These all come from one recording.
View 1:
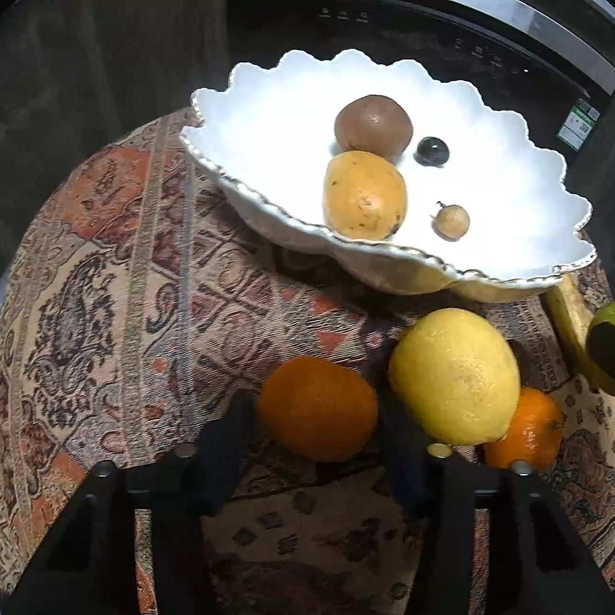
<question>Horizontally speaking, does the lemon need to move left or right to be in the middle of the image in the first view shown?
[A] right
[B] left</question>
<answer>B</answer>
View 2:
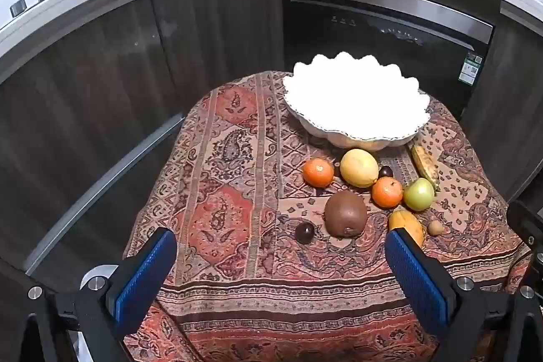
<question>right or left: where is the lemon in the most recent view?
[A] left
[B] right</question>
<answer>B</answer>
